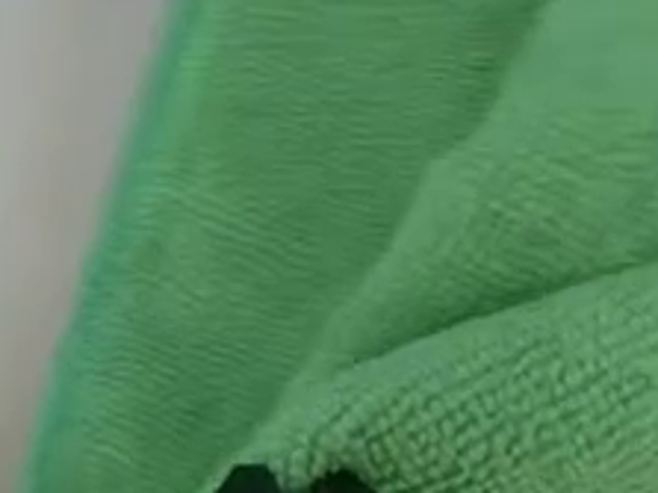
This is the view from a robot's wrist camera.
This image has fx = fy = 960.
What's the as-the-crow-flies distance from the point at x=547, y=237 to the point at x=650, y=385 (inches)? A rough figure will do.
1 inch
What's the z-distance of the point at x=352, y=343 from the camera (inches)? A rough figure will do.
5 inches
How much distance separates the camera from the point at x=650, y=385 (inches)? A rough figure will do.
4 inches
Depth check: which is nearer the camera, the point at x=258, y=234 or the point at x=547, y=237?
The point at x=547, y=237
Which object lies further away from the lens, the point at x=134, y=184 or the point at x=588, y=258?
The point at x=134, y=184
